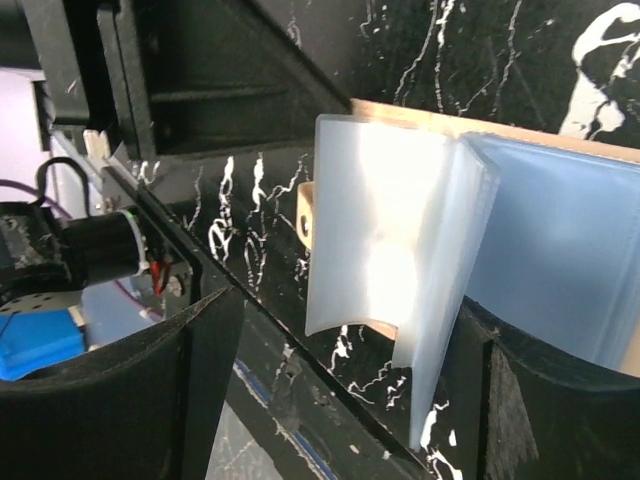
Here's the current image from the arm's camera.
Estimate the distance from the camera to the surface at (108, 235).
around 396 mm
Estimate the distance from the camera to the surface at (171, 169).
around 363 mm
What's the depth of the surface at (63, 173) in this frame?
around 608 mm
